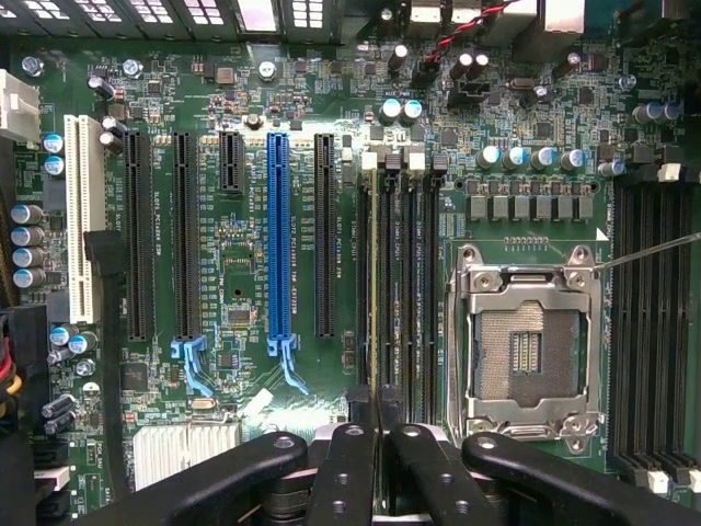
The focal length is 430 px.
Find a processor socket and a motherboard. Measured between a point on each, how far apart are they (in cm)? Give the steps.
Processor socket: pixel (531, 318), depth ≈ 20.4 cm
Motherboard: pixel (342, 218), depth ≈ 19.8 cm
Difference across the image ≈ 10.1 cm
Depth difference = 20.4 − 19.8 = 0.6 cm
Straight-line distance = √(difference across the image² + depth difference²) = √(10.1² + 0.6²) = 10.1 cm
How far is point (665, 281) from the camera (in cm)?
20.9
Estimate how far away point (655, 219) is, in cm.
20.6
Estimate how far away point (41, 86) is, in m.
0.186
